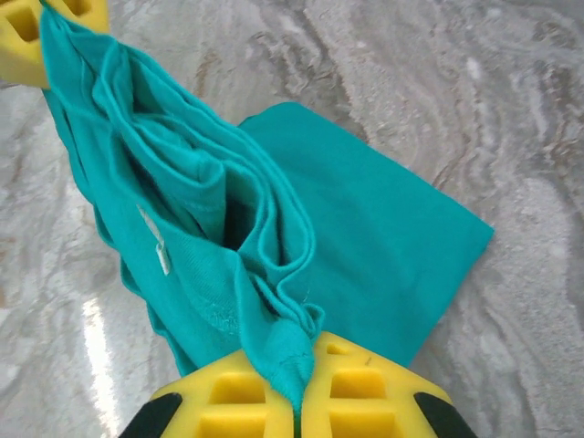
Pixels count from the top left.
Between pixel column 227, row 48 and the t-shirt at column 365, row 228, the lens is nearest to the t-shirt at column 365, row 228.
Between the small white tag at column 164, row 261 and pixel column 48, row 67, the lens is nearest to the small white tag at column 164, row 261.
Between pixel column 557, row 147 and pixel column 205, row 346, the lens is nearest to pixel column 205, row 346.
Pixel column 57, row 309 lies at roughly 9in from the camera.
From the viewpoint of this photo, pixel column 94, row 286 is 9in away.
The range from the camera to pixel column 168, row 365 is 8in.
Going straight from the t-shirt at column 365, row 228 to the small white tag at column 164, row 261 covers 6in.
